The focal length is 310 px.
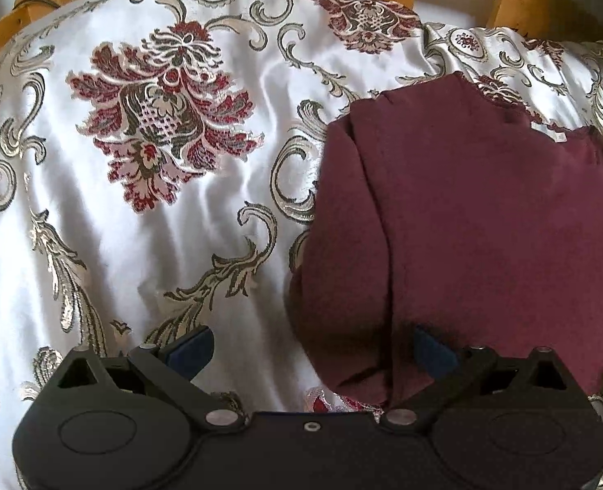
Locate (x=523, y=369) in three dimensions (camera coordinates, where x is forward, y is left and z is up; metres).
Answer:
(0.068, -0.066, -0.037)

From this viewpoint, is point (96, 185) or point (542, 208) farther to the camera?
point (542, 208)

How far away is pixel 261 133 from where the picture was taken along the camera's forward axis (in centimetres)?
24.0

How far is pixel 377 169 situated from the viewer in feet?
0.679

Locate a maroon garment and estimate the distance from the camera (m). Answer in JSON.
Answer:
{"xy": [485, 227], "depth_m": 0.185}

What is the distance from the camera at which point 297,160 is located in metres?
0.226

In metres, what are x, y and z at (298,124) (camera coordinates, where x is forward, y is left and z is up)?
(0.239, 0.003, 0.100)

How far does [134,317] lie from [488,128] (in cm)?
30.9

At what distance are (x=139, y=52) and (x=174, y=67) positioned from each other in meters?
0.037

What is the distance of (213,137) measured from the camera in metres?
0.229

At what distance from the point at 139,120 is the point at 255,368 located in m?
0.190

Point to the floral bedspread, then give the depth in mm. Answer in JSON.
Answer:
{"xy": [153, 201], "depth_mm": 189}

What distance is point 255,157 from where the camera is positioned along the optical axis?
9.22 inches

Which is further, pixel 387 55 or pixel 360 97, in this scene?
pixel 387 55

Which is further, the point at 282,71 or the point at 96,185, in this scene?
the point at 282,71

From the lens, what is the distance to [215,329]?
0.169 meters

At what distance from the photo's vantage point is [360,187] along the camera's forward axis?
7.79 inches

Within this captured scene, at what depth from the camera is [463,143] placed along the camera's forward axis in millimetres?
215

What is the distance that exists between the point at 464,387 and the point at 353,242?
12.0cm
